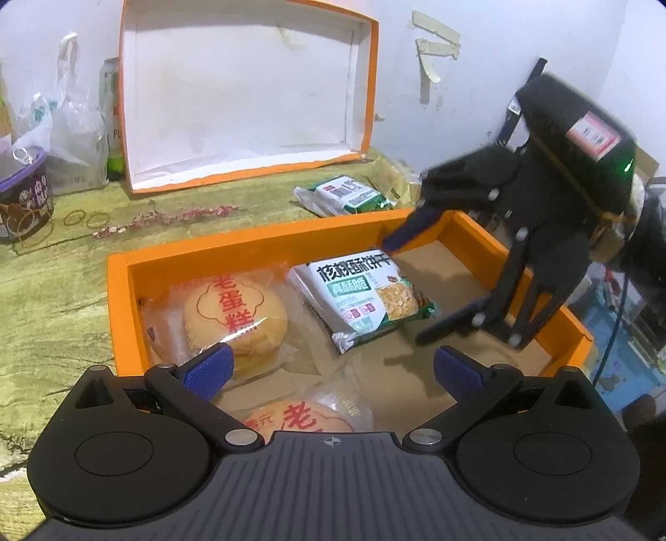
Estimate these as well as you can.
How far from the orange box @ (x=250, y=246) is the spot at (x=160, y=253)?
(1) 13.4 cm
(2) 3.7 cm
(3) 7.1 cm
(3) 7.1 cm
camera to the spot at (x=182, y=80) distance pls
(1) 31.1 cm
(2) 20.7 cm
(1) 31.1 cm
In terms of distance from the camera, does the spot at (x=499, y=155) exceed the orange box @ (x=250, y=246)?
(1) No
(2) Yes
(1) No
Not the pixel distance, the real one: how far is the spot at (x=576, y=389) from the spot at (x=127, y=136)?
(1) 44.5 cm
(2) 75.0 cm
(3) 15.7 cm
(4) 26.5 cm
(1) 44.5 cm
which one is more distant the spot at (x=127, y=136) or the spot at (x=270, y=358)
(1) the spot at (x=270, y=358)
(2) the spot at (x=127, y=136)
(2) the spot at (x=127, y=136)
In three-dimensional space, how far apart are the spot at (x=270, y=358) and the spot at (x=476, y=109)?
(1) 87.5 cm
(2) 59.0 cm
(1) 87.5 cm
